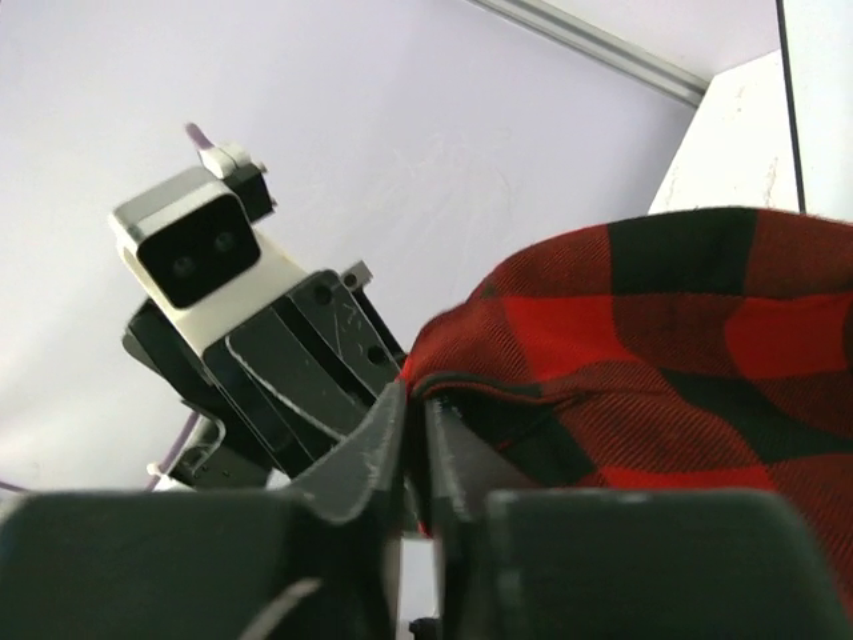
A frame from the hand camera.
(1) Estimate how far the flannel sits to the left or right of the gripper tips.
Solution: 7.4 cm right
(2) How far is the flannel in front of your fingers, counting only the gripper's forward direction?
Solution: about 1.5 cm
